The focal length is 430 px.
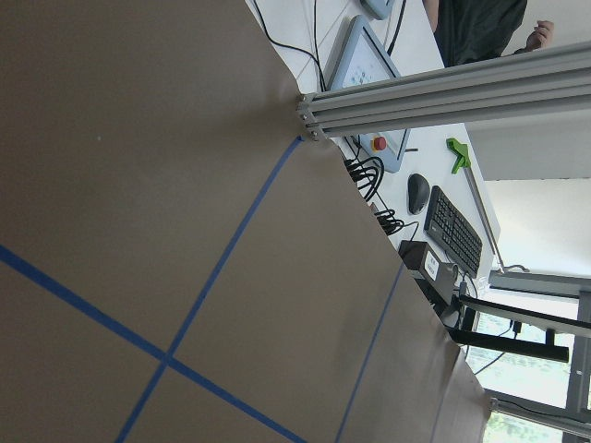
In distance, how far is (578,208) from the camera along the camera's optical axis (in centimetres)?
219.5

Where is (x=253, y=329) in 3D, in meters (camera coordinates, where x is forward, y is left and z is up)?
(0.576, 0.056, -0.143)

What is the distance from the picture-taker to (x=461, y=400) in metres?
1.165

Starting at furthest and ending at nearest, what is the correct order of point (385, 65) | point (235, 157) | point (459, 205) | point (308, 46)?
point (459, 205) > point (385, 65) > point (308, 46) > point (235, 157)

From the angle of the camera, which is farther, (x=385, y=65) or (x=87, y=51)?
(x=385, y=65)

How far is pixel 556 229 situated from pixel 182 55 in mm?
2508

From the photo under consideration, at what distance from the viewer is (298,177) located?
0.634 meters

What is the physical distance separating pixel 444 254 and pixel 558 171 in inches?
48.62

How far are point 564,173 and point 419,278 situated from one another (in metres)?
1.476

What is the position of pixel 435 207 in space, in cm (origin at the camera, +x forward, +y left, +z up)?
(120.7, -39.4, 4.5)

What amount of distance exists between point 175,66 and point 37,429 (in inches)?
15.02

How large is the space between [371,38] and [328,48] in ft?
0.405

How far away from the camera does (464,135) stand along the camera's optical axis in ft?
4.582

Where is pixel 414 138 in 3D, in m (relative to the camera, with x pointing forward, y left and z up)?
(1.124, -0.311, 0.221)

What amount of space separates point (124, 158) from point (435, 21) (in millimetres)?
1243

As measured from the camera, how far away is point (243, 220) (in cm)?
55.5

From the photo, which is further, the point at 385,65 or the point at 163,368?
the point at 385,65

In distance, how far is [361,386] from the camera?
784 mm

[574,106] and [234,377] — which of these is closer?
[574,106]

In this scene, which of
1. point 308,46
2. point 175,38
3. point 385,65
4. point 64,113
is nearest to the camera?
point 64,113

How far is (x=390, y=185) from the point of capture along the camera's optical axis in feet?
3.383

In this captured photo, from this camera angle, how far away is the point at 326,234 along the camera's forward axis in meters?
0.690

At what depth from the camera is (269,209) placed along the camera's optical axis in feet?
1.936
